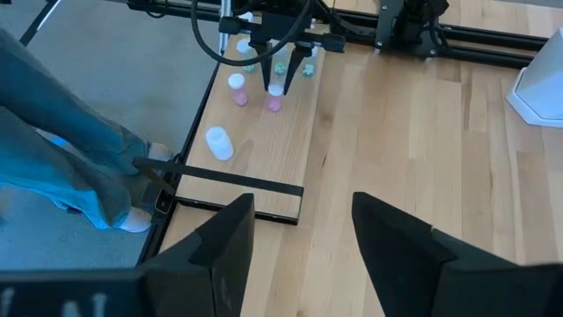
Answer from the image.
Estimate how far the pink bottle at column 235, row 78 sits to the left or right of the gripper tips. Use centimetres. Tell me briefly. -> Approximately 8.6 cm to the left.
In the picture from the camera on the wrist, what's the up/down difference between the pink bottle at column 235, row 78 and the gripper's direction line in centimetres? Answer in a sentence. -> It's 1.1 cm up.
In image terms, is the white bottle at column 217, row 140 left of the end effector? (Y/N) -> Y
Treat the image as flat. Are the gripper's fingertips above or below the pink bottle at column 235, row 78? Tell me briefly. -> The gripper's fingertips appear below the pink bottle at column 235, row 78 in the image.
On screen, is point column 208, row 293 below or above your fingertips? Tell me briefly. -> In the picture, point column 208, row 293 is below the fingertips.
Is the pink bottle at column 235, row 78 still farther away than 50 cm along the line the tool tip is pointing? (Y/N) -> N
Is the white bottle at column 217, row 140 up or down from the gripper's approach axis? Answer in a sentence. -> Move down.
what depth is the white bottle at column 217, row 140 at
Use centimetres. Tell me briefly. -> 42.2 cm, roughly.
